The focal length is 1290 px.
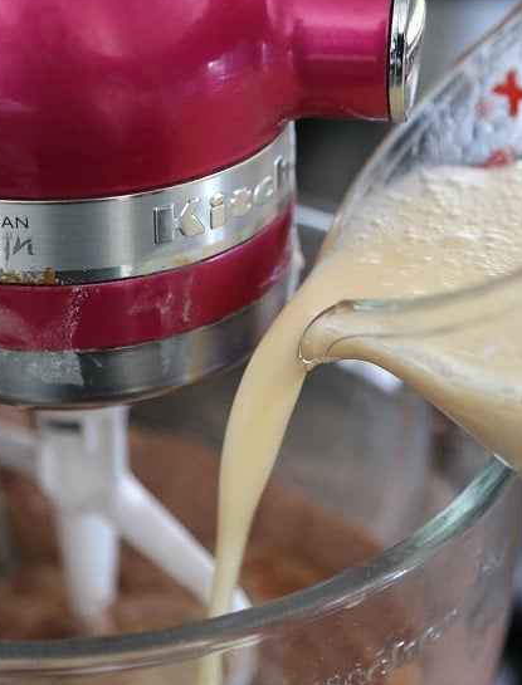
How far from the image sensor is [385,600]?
46 centimetres

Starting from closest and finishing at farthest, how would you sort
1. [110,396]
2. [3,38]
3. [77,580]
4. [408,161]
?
[3,38], [110,396], [408,161], [77,580]

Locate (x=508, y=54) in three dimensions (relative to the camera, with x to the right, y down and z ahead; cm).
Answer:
(10, -12, 54)

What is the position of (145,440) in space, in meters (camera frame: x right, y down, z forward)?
(-0.07, 0.06, 0.74)

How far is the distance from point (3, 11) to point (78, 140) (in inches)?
1.7

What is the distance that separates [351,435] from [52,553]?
0.60 ft

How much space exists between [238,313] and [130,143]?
0.09m

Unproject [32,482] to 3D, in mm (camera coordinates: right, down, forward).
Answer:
(-131, 80, 739)

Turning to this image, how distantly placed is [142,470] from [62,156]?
37 centimetres

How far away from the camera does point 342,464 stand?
73 centimetres

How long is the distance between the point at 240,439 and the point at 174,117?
0.50 ft

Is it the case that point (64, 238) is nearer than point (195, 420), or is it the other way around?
point (64, 238)

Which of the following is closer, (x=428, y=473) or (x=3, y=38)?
(x=3, y=38)

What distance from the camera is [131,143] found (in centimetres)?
39

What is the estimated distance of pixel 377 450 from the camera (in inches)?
28.2

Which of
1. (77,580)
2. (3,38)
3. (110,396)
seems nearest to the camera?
(3,38)

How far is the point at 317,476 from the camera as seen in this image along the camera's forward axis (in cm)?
73

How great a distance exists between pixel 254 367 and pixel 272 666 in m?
0.11

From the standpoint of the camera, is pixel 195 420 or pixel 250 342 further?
pixel 195 420

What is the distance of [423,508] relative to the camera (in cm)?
70

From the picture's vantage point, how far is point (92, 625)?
69 centimetres

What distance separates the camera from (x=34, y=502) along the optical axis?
2.43ft

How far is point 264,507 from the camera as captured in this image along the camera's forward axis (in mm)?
725
